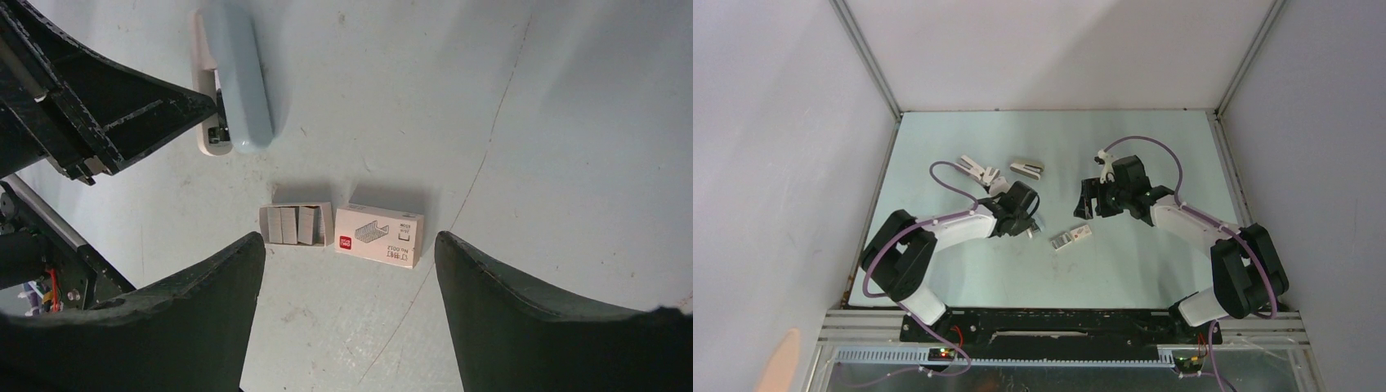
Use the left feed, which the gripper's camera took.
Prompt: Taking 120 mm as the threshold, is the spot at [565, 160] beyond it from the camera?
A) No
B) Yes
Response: B) Yes

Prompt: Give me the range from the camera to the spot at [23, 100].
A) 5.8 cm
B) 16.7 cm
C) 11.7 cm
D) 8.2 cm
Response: B) 16.7 cm

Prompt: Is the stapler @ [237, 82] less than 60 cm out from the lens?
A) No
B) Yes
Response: B) Yes

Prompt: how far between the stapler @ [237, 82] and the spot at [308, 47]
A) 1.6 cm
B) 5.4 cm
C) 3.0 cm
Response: B) 5.4 cm

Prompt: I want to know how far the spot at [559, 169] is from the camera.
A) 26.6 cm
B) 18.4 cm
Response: B) 18.4 cm

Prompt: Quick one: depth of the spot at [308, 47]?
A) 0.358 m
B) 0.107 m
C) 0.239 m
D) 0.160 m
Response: C) 0.239 m

